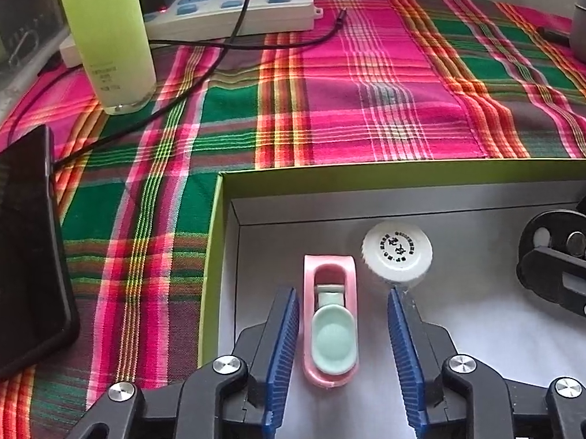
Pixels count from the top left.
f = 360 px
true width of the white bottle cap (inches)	1
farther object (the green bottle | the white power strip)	white power strip
